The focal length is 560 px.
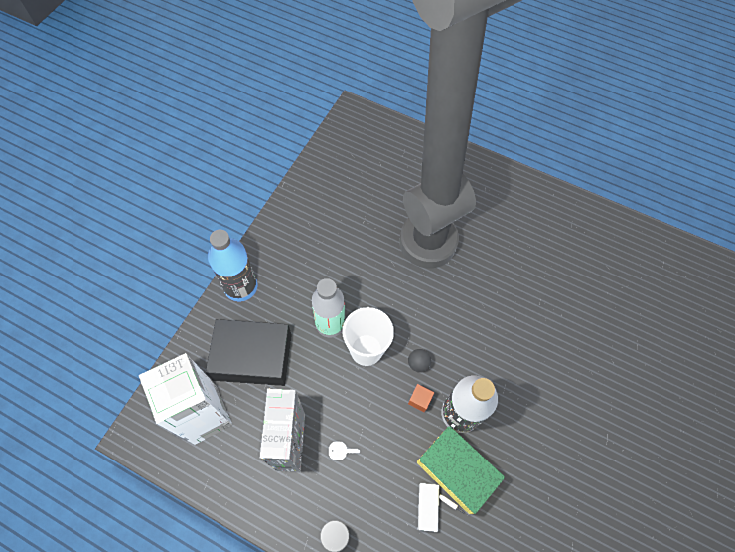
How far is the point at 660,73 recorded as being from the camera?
7.690ft

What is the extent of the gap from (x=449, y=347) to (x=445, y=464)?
207mm

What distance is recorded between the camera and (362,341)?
0.982m

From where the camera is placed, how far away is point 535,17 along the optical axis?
8.079ft

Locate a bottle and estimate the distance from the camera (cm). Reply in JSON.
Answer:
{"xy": [231, 267], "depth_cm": 89.0}

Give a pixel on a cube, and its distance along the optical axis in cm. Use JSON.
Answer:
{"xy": [420, 398], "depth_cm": 91.7}

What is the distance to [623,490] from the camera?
896 millimetres

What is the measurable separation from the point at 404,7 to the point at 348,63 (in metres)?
0.416

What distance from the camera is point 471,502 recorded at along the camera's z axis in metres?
0.844

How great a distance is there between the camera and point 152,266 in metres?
1.910

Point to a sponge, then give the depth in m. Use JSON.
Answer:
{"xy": [460, 470], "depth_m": 0.862}

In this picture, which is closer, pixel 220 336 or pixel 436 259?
pixel 220 336

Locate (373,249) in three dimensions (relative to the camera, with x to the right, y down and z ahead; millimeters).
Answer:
(12, -51, 1064)

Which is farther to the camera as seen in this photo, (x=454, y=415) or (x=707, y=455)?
(x=707, y=455)

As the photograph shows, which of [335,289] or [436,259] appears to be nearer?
[335,289]

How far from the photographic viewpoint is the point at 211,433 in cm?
89.6

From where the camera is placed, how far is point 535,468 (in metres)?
0.906

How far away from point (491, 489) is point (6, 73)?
8.091ft

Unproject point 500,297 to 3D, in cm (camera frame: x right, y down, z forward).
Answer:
(24.4, 4.1, 102.9)

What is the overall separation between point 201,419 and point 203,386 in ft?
0.192
